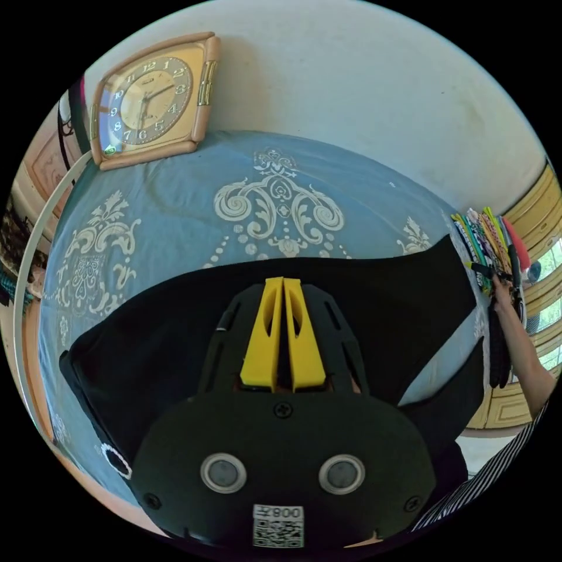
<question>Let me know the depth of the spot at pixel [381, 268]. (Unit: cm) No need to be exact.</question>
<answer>31 cm</answer>
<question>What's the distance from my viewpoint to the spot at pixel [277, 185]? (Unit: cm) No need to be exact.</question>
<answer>33 cm</answer>
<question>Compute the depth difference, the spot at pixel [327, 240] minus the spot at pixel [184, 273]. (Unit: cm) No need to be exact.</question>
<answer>8 cm</answer>
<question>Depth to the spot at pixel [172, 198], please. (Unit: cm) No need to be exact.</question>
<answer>27 cm</answer>
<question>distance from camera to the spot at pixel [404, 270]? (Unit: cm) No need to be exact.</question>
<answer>33 cm</answer>
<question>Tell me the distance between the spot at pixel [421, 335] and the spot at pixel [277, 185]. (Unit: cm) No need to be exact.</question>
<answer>47 cm</answer>
